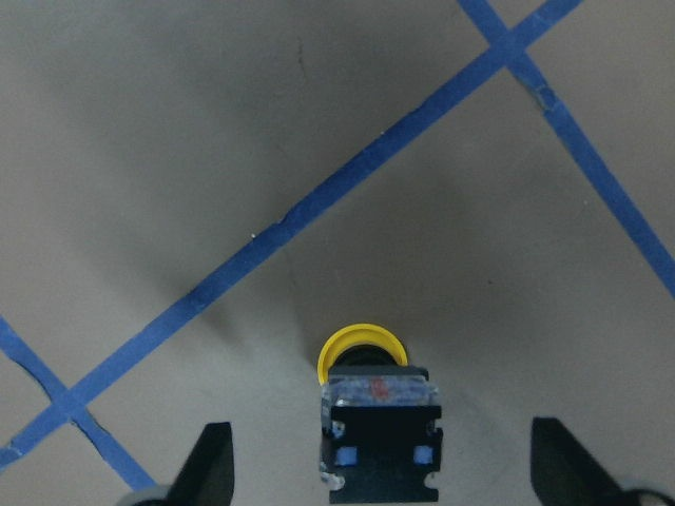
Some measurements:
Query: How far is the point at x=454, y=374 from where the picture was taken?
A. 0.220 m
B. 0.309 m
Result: A
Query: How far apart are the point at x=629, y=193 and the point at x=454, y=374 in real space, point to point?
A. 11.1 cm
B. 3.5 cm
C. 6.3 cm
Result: A
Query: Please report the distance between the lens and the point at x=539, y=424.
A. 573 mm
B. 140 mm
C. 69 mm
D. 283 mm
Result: B
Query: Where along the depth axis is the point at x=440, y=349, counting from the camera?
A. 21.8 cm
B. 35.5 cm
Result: A
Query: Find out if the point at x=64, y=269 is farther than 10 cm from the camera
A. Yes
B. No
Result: A
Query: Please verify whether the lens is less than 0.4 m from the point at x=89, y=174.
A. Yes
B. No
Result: A
